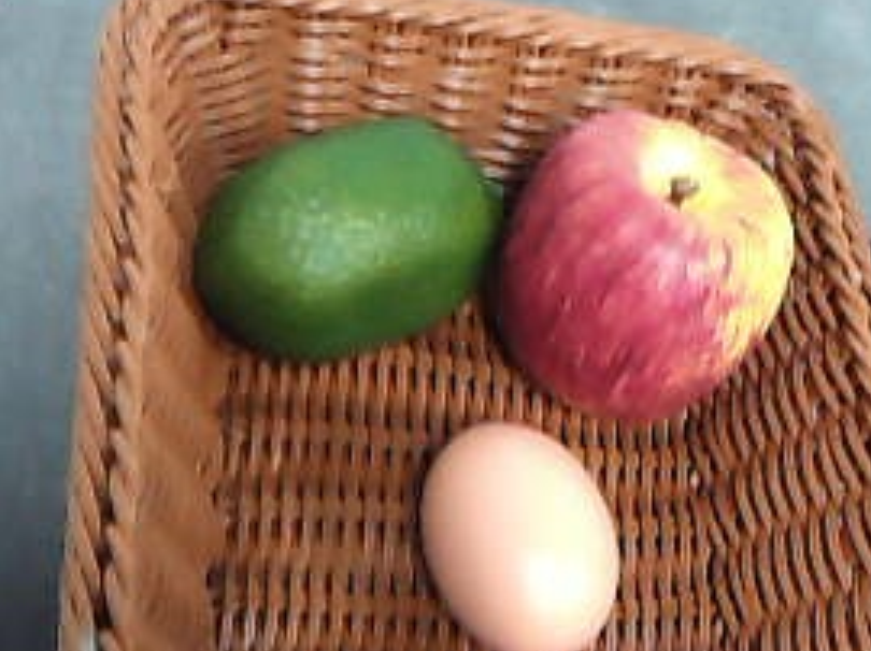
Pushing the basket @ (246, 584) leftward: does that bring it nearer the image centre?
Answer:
no
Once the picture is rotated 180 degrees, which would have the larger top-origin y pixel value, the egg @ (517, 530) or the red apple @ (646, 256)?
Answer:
the red apple
